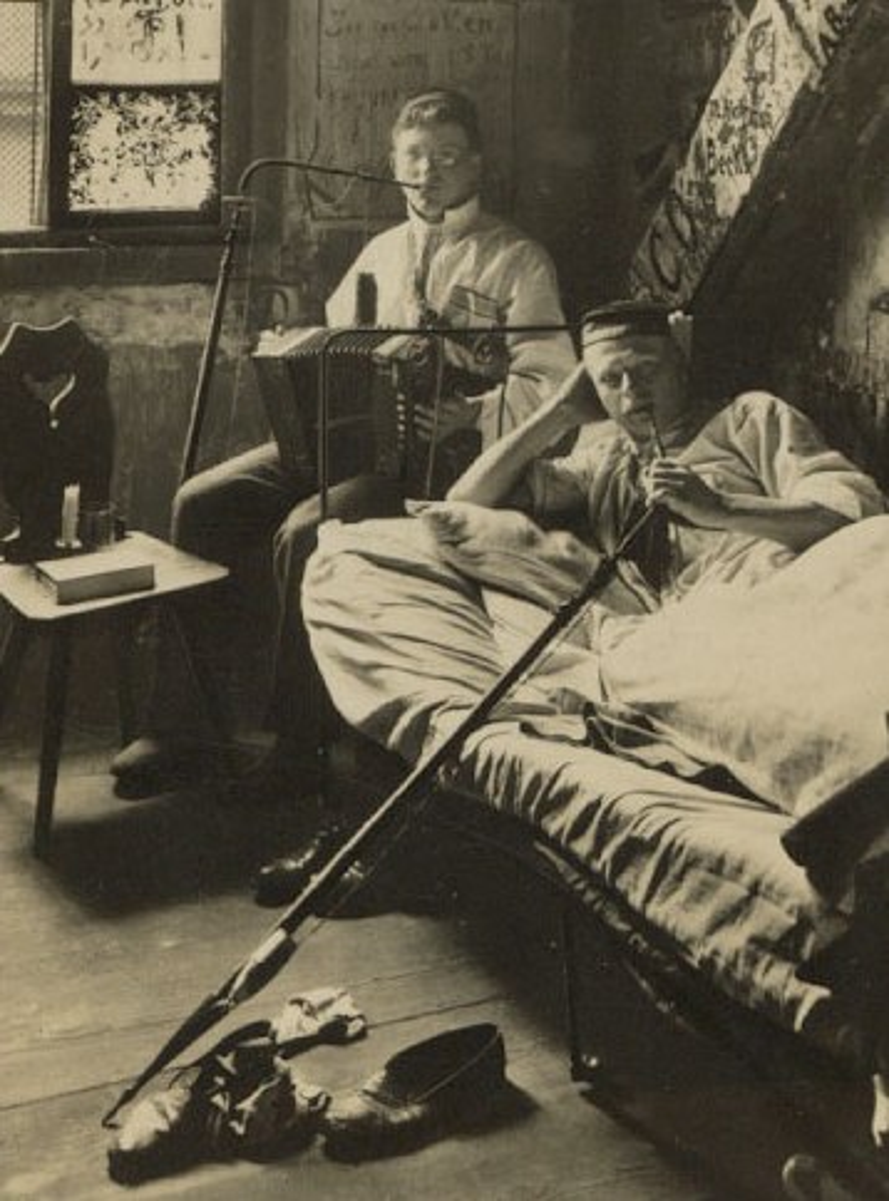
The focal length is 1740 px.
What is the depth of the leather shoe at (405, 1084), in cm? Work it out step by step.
Edge pixels: (321, 1134), (506, 1056)
Physical size parallel to the image plane ≈ 31.2 cm
Size in the image = sqrt((506 - 321)^2 + (1134 - 1056)^2) = 201 px
Distance = focal length * physical size / size in the image = 1740 * 31.2 / 201 = 270.1 cm
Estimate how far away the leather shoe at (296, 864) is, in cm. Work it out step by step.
Edge pixels: (253, 898), (347, 835)
Physical size parallel to the image plane ≈ 23.0 cm
Size in the image = sqrt((347 - 253)^2 + (898 - 835)^2) = 113 px
Distance = focal length * physical size / size in the image = 1740 * 23.0 / 113 = 354.2 cm
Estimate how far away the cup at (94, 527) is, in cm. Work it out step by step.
Edge pixels: (96, 502), (96, 549)
Physical size parallel to the image plane ≈ 10.9 cm
Size in the image = 549 - 502 = 47 px
Distance = focal length * physical size / size in the image = 1740 * 10.9 / 47 = 403.5 cm
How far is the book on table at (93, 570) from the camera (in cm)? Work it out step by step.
Edge pixels: (38, 581), (153, 562)
Physical size parallel to the image plane ≈ 25.4 cm
Size in the image = sqrt((153 - 38)^2 + (581 - 562)^2) = 117 px
Distance = focal length * physical size / size in the image = 1740 * 25.4 / 117 = 377.7 cm
